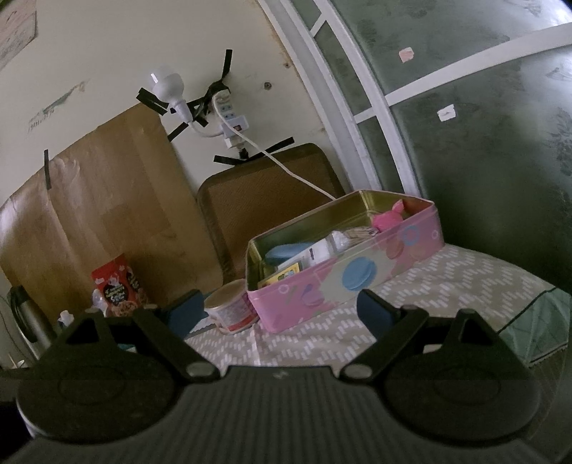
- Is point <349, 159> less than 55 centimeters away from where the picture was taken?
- No
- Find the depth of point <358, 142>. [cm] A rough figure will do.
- 66 centimeters
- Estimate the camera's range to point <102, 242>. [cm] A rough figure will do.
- 58 centimeters
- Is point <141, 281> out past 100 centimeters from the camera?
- No
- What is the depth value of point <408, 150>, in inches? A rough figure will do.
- 19 inches
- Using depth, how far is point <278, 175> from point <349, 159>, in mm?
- 208 millimeters
